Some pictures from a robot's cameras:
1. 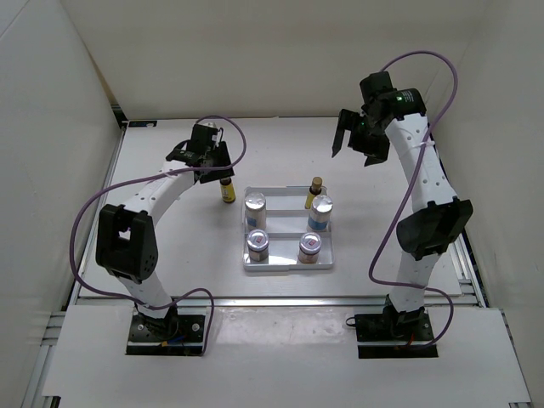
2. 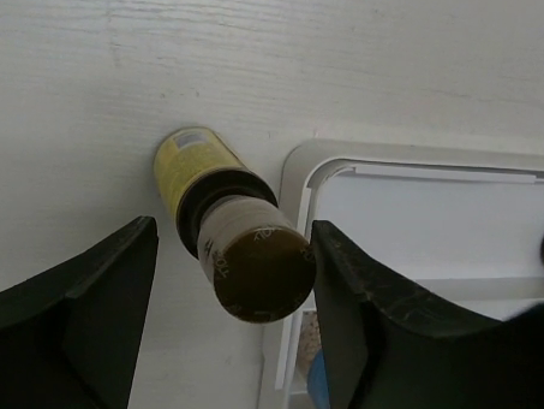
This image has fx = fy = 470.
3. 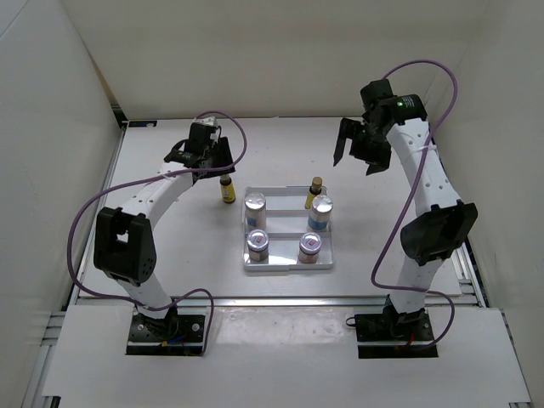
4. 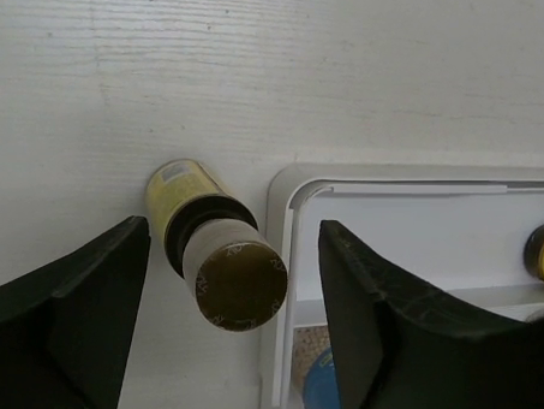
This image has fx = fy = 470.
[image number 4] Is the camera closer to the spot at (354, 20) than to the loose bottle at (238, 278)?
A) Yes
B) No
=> B)
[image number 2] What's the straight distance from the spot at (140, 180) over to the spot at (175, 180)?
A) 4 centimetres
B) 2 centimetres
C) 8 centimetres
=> C)
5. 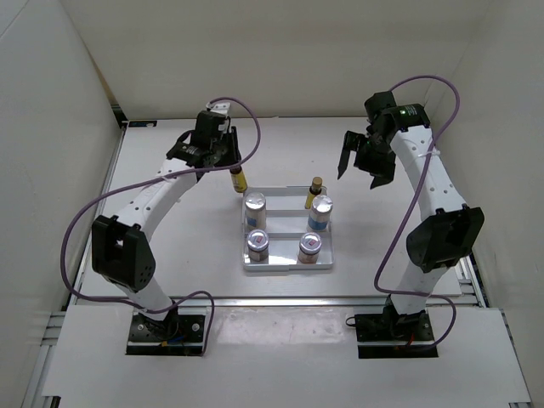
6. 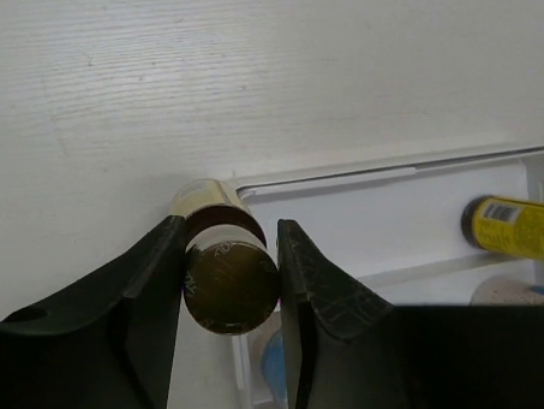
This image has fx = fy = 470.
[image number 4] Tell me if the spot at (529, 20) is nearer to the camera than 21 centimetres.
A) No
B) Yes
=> A)
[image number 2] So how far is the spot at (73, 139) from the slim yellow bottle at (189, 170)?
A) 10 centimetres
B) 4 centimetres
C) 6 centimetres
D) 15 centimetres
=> A)
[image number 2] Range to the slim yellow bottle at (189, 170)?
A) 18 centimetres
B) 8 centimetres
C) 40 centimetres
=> A)
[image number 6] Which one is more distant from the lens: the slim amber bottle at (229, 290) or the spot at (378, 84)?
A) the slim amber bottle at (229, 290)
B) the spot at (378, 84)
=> B)
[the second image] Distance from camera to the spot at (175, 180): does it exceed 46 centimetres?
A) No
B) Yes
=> A)
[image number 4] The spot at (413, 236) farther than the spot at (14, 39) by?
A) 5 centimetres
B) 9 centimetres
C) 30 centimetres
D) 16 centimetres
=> B)
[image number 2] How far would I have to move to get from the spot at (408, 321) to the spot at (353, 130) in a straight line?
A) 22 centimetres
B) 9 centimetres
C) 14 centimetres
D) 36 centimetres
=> A)
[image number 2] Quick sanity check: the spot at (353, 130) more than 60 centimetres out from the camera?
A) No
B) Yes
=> A)
